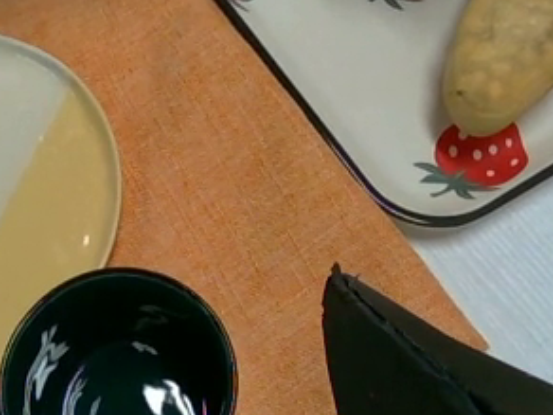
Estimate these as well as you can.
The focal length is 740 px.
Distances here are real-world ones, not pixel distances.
Between the spot at (339, 201) and the spot at (294, 353), the distance is 3 inches.
Between the spot at (165, 16) and the spot at (294, 353), the object deeper in the scene is the spot at (165, 16).
The depth at the spot at (432, 404) is 4 inches.
